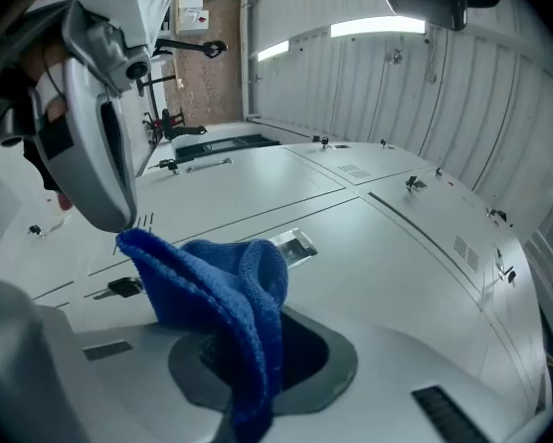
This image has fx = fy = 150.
For pixel column 280, row 110 and pixel column 388, row 327, how much farther from the camera is the first?

My estimate is 3079 mm.

Estimate how far from the lens pixel column 217, row 141 is.

Its depth is about 3294 mm.

Okay, pixel column 318, row 103 versus pixel column 164, row 204: which one's closer to the camera?

Looks like pixel column 164, row 204.

how far away is pixel column 340, row 249 from the camera in this shot

Somewhere near 158 mm.

Please give distance of pixel column 164, row 204 from pixel column 217, row 141.

Best guess: 3857 mm.

Camera-to-pixel column 224, row 241 range?

Maybe 158 mm.

How far is pixel column 388, row 327 away from pixel column 318, row 103?

Straight line: 3177 mm.

